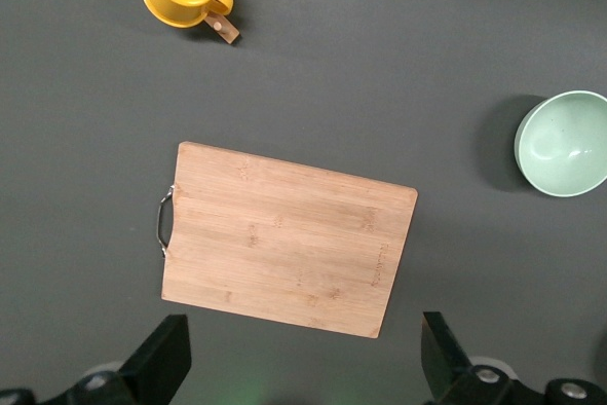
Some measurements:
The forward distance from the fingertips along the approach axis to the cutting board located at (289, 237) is 401mm.
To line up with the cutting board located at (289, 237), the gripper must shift left.
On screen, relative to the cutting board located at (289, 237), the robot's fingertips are lower.
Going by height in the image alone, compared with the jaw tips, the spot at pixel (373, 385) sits lower.
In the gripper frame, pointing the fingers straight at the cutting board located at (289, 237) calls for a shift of 51mm to the left and 44mm down.
